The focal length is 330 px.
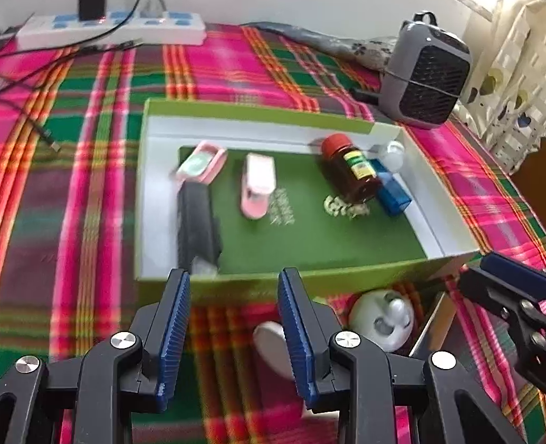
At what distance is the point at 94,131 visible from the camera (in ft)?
0.744

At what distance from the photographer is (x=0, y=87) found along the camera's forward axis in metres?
0.225

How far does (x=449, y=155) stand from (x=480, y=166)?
7.3 cm

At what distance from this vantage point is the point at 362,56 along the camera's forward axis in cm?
46.2

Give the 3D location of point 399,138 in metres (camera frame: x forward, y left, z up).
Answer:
(0.301, -0.129, 0.081)

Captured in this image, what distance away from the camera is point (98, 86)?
0.265 meters

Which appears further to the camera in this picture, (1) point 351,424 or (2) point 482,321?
(2) point 482,321

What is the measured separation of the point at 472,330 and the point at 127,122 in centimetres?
32.9

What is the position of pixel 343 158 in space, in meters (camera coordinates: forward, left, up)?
(0.247, -0.056, 0.049)

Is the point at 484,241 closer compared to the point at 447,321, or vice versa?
the point at 447,321

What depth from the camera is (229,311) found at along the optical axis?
0.571 feet

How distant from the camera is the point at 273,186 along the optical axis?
0.206 metres

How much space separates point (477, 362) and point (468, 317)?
40 mm

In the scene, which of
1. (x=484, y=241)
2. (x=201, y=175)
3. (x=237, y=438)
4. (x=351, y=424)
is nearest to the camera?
(x=351, y=424)

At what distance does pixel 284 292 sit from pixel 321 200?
0.482 feet

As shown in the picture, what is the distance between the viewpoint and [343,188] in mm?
252

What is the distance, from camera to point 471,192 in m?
0.338

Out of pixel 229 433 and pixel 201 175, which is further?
pixel 201 175

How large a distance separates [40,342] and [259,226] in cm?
15.2

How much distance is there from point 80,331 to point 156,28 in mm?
364

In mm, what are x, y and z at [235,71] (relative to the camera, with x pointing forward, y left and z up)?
(353, 42, 178)

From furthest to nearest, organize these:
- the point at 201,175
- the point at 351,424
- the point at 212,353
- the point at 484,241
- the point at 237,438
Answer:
1. the point at 484,241
2. the point at 201,175
3. the point at 212,353
4. the point at 237,438
5. the point at 351,424

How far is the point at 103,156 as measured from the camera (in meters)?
0.214
